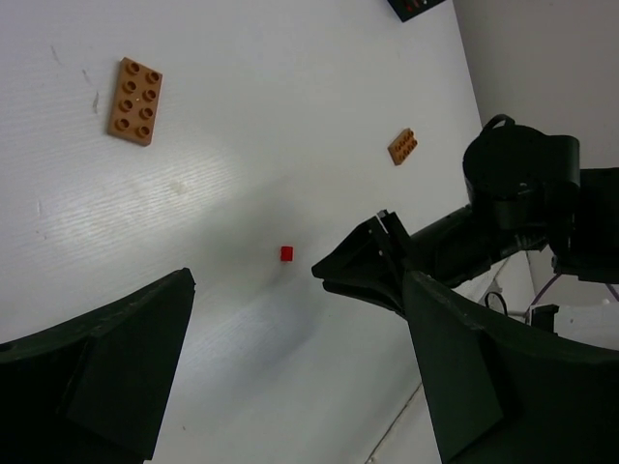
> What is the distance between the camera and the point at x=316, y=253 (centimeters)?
44.5 cm.
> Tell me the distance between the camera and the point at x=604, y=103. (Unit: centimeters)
72.7 cm.
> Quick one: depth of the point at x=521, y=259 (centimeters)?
91.5 cm.
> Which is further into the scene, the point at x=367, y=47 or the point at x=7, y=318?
The point at x=367, y=47.
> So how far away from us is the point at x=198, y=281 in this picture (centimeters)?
34.0 cm.
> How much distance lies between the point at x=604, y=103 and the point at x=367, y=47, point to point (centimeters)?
51.9 cm.
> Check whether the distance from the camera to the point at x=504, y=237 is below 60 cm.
Yes.
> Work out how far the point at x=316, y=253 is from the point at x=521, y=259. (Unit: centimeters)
68.9 cm.
